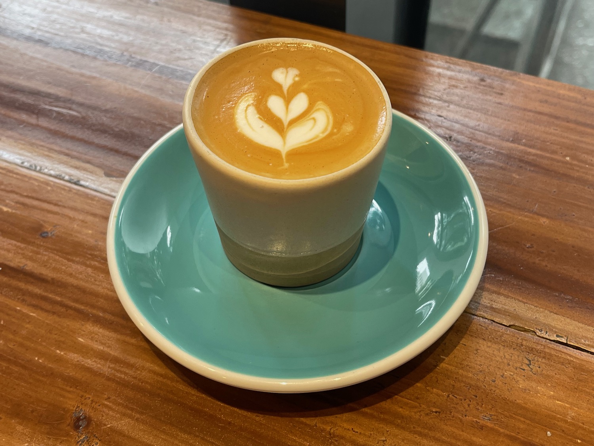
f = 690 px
The distance from the camera to the cup lip @ column 267, row 180 is 241 millimetres.
The distance from the camera to the saucer @ column 303, row 319 is 275 millimetres.
The width of the ceramic cup @ column 286, row 206 is 77 millimetres.
In reality, the cup lip @ column 267, row 180 is 74 millimetres wide.
For the coffee cup @ column 288, row 154, the width is 73 millimetres.
